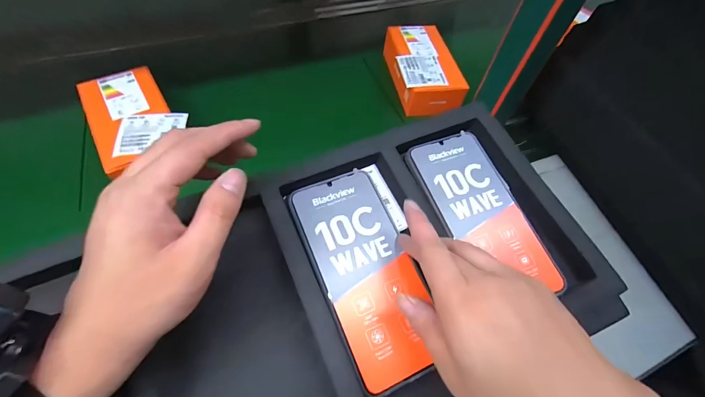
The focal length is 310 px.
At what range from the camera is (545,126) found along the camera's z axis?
536 millimetres

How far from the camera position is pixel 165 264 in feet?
0.496

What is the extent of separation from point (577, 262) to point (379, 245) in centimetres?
17.6

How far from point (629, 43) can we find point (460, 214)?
355 mm

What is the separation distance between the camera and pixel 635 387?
157 millimetres

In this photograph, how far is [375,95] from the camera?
0.603m

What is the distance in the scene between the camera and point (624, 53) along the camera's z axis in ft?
1.349

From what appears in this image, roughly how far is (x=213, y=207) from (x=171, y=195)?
21mm

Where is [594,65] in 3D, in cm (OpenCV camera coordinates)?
(34.6, -19.0, 44.7)

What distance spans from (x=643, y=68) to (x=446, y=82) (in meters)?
0.251

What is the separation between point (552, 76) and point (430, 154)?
1.124 ft

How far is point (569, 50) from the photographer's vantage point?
1.539ft

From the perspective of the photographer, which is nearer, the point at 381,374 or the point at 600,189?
the point at 381,374

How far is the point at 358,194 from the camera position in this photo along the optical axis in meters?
0.284

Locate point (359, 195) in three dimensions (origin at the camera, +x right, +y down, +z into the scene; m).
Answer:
(0.006, -0.003, 0.284)

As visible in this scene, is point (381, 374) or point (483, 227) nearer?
point (381, 374)

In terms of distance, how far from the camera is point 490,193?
0.984 ft

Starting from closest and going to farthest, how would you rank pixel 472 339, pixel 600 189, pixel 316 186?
pixel 472 339
pixel 316 186
pixel 600 189

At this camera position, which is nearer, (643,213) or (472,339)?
(472,339)

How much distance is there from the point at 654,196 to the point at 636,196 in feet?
0.079

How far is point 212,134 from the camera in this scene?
18.0cm

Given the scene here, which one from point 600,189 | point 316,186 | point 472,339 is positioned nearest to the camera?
point 472,339

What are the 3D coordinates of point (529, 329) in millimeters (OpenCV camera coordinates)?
(92, 68, 163)
